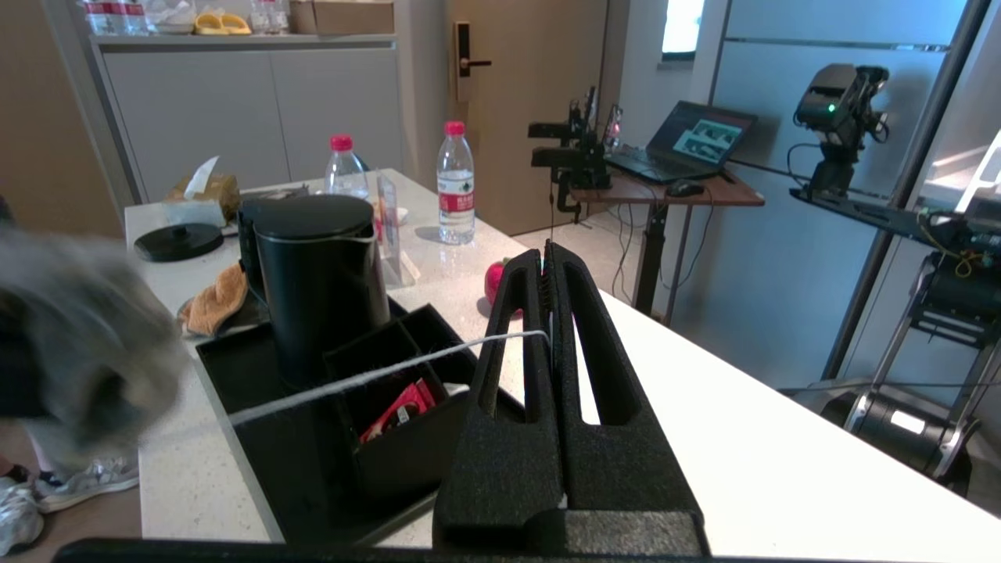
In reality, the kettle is 12.2 cm wide.
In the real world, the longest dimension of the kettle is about 17.2 cm.
